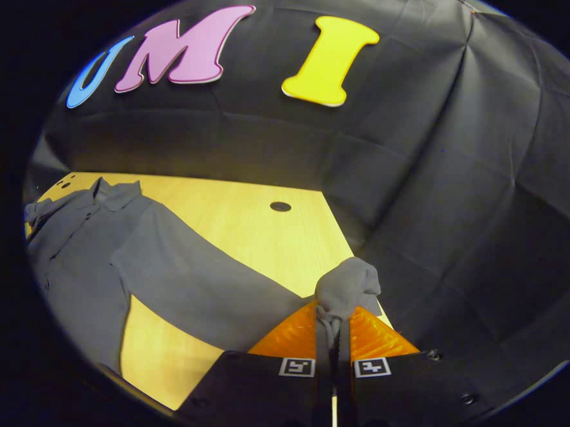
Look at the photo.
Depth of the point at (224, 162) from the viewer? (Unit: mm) 561 mm
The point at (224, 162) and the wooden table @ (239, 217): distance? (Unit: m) 0.221 m
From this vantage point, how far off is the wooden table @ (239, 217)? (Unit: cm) 44.5 cm
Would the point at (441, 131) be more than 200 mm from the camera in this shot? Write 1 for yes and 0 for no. 1
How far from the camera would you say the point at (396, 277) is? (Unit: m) 0.564 m
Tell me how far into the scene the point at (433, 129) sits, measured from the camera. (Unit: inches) 17.4 in
